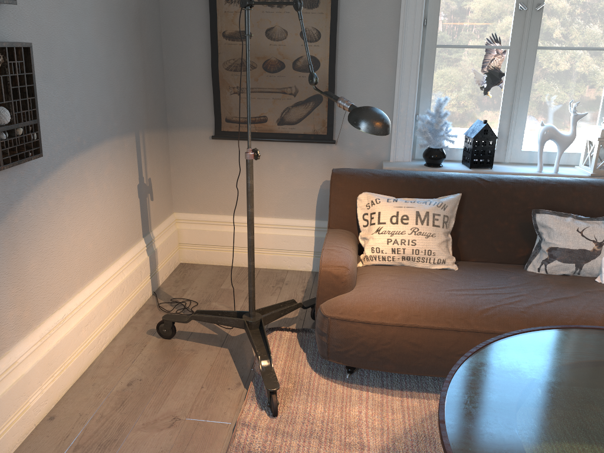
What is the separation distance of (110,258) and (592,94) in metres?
2.87

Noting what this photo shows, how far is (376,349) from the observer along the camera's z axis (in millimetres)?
2193

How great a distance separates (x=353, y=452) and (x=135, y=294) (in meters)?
1.58

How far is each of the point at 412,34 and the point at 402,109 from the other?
0.43m

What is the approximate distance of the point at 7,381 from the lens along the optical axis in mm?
1921

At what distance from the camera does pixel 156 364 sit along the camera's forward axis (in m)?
2.50

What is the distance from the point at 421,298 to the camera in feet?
7.36

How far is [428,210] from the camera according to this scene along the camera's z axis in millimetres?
2551

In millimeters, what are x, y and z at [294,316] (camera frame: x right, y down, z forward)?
(-42, 528, 2957)

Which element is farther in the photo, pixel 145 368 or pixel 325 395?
pixel 145 368

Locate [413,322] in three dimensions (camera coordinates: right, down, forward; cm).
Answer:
(46, 41, 217)

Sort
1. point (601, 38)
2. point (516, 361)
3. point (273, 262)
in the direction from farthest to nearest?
point (273, 262), point (601, 38), point (516, 361)

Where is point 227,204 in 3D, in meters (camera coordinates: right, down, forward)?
(-0.50, -0.13, 3.51)

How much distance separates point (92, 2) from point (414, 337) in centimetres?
208

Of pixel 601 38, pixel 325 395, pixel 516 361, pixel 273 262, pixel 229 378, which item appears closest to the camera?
pixel 516 361

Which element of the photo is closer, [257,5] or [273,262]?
[257,5]

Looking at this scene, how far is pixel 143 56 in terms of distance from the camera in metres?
2.97

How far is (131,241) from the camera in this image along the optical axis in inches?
116

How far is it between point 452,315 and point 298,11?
1.34 metres

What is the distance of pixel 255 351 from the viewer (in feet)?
7.61

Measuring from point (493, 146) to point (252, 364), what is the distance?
6.02 ft

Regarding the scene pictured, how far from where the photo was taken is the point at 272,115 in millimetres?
3253

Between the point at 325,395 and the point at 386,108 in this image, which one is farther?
the point at 386,108
